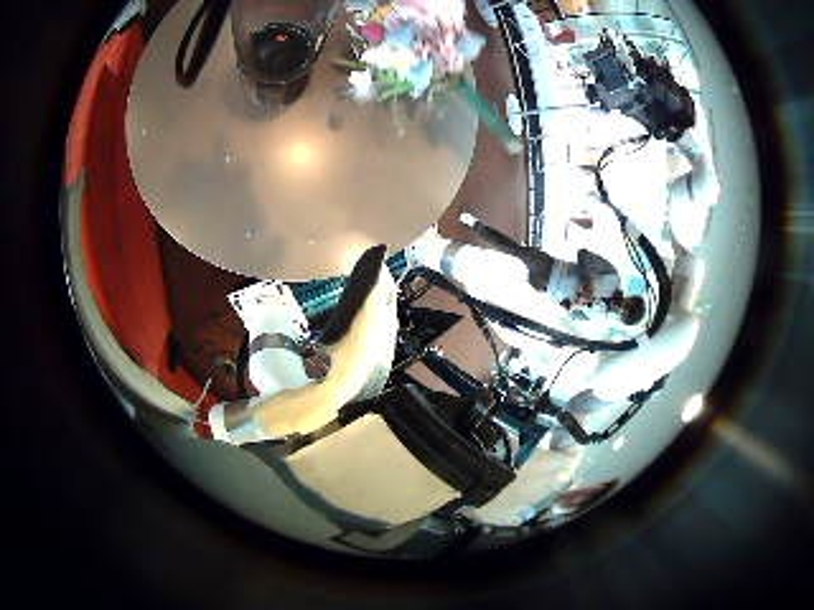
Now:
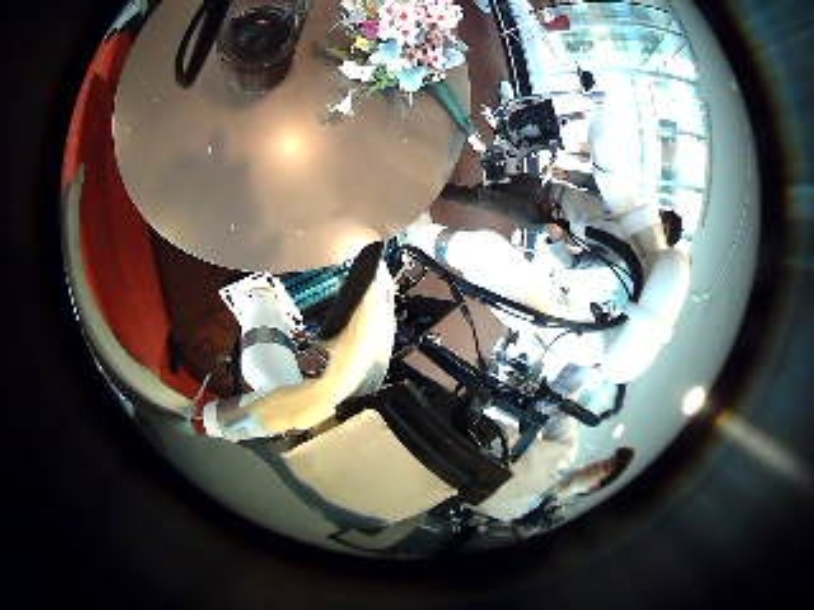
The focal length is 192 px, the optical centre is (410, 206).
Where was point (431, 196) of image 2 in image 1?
[439, 207]
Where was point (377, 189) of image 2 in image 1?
[386, 201]
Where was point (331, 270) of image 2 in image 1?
[339, 281]
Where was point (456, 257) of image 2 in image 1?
[462, 272]
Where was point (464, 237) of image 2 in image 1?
[471, 252]
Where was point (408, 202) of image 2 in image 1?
[415, 214]
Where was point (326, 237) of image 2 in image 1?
[334, 245]
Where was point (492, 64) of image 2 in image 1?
[498, 74]
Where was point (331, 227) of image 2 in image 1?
[340, 236]
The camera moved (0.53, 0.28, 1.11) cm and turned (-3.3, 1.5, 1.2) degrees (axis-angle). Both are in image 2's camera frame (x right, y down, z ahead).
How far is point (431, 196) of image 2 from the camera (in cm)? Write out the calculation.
Match in image 1: (439, 207)
Lens distortion: small
With the camera's turn undone = (439, 207) rotated by (3.3, -1.5, -1.2) degrees = (434, 195)
Disparity in x = 434 - 431 = 3 px, too small to triangulate
Estimated depth ≈ 50.6 cm
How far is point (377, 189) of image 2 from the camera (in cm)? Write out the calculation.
Match in image 1: (386, 201)
Lens distortion: small
With the camera's turn undone = (386, 201) rotated by (3.3, -1.5, -1.2) degrees = (381, 190)
Disparity in x = 381 - 377 = 4 px, too small to triangulate
Estimated depth ≈ 40.2 cm
